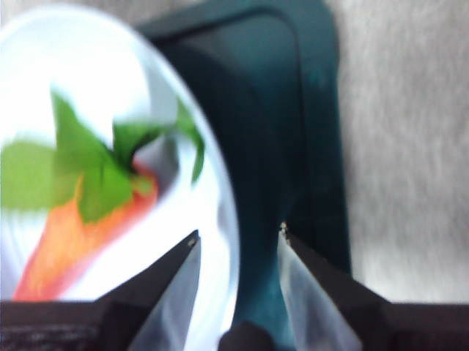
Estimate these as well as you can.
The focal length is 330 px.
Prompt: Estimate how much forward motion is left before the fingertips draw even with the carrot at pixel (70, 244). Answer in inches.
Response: 0.9 inches

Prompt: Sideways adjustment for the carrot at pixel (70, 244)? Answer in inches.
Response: left: 3.0 inches

